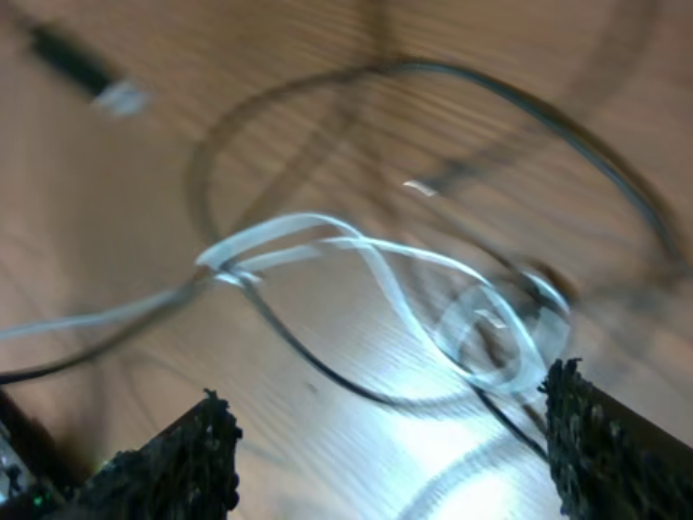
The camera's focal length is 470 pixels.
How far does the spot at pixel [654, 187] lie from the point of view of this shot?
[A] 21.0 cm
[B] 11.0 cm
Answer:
[A] 21.0 cm
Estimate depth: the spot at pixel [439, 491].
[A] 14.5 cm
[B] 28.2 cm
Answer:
[B] 28.2 cm
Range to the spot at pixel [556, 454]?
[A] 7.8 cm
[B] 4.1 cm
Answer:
[A] 7.8 cm
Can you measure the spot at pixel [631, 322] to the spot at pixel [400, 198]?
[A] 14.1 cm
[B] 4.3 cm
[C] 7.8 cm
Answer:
[A] 14.1 cm
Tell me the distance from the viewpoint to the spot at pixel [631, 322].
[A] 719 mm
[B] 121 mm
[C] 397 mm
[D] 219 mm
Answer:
[D] 219 mm
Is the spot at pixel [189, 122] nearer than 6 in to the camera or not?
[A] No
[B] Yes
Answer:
[A] No
